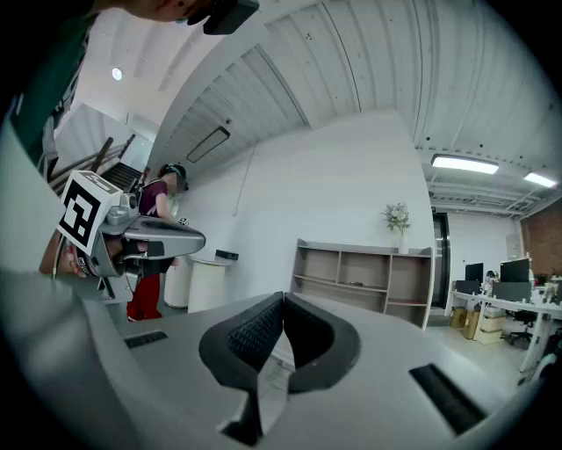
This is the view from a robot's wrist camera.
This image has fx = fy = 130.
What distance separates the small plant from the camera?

Approximately 2.3 feet

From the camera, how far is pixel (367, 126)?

Approximately 3.9 feet

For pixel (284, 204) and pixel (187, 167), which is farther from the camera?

Pixel (187, 167)

